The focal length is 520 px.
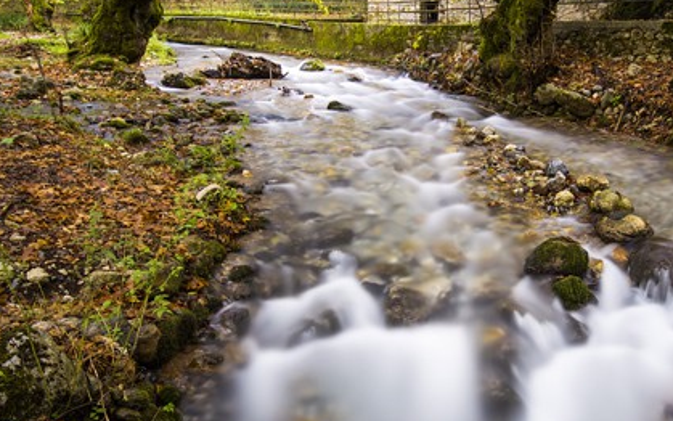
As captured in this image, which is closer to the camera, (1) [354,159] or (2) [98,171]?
(2) [98,171]

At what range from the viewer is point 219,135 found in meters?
8.27

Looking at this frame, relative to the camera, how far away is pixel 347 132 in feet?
30.8

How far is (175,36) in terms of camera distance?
26.6 m

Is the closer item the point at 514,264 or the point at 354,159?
the point at 514,264

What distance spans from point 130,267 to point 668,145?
7278mm

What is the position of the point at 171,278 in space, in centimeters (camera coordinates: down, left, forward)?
(51, 117, 409)

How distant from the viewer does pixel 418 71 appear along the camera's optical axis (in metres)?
14.1

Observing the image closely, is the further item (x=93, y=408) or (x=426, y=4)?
(x=426, y=4)

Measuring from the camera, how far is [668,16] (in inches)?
430

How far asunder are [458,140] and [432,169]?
4.77 feet

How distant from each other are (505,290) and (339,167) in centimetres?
364

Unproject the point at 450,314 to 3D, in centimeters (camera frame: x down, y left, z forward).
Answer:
(86, -96, 416)

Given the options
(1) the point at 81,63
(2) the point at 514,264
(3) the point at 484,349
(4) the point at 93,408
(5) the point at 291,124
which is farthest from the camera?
(1) the point at 81,63

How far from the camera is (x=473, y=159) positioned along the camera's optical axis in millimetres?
7544

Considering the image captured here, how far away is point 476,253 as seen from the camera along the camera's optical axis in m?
4.93

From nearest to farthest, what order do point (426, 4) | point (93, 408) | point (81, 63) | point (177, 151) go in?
1. point (93, 408)
2. point (177, 151)
3. point (81, 63)
4. point (426, 4)

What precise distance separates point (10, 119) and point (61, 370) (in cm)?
532

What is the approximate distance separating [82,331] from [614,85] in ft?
29.4

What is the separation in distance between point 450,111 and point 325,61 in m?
9.08

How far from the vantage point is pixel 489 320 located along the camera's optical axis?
4.02 m

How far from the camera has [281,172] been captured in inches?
281

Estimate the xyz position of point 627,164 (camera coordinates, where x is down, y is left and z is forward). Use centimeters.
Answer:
(-64, -406, 663)
